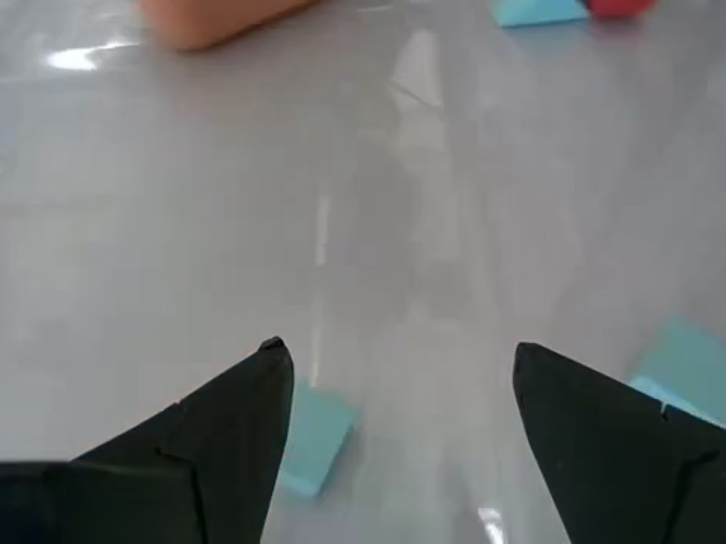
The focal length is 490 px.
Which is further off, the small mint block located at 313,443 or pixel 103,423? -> pixel 103,423
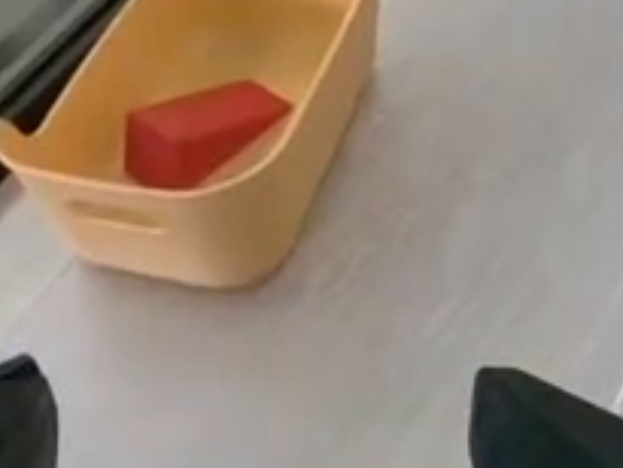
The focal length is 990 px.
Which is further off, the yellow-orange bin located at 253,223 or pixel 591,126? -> pixel 591,126
